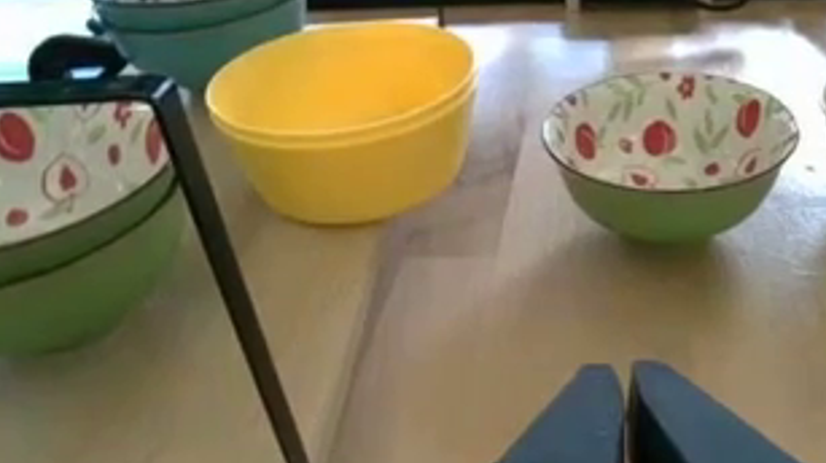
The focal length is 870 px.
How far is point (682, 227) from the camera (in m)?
0.389
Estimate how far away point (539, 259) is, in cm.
42.1
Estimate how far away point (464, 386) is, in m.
0.350
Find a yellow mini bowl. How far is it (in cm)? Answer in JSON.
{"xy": [351, 82], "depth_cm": 43.0}
